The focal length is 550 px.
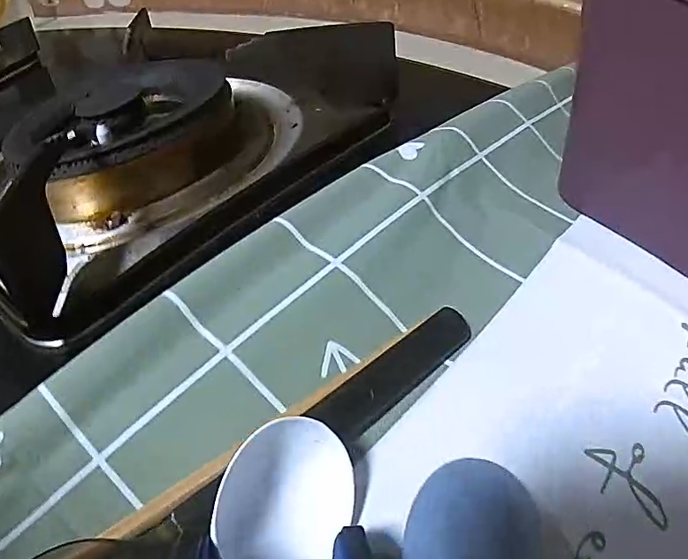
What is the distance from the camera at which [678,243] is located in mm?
189

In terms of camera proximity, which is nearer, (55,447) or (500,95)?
(55,447)

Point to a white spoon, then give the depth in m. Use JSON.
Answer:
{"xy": [285, 495], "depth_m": 0.126}

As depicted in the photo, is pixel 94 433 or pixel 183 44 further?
pixel 183 44

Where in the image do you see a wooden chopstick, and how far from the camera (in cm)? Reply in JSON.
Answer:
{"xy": [134, 522], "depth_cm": 12.1}

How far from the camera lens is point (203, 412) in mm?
142

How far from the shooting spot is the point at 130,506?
0.405 feet

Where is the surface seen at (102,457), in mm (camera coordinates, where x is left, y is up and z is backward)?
(64, -46, -129)

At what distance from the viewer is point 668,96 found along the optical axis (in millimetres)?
165

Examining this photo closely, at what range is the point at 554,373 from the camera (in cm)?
16.0

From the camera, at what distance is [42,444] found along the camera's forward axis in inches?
4.98

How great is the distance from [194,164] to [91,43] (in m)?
0.389

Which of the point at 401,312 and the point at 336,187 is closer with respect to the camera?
the point at 401,312

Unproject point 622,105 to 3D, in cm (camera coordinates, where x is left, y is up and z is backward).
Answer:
(-10.6, 7.1, -18.2)

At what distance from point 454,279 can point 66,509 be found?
0.466ft

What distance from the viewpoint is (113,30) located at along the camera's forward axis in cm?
53.0

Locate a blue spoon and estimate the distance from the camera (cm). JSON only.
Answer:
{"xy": [475, 526], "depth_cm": 11.8}

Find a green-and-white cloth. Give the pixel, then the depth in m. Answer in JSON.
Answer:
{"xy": [240, 327], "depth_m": 0.159}

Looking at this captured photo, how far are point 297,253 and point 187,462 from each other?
0.252 ft

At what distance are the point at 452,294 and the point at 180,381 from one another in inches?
3.65

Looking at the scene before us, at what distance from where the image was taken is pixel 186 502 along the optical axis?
126 mm
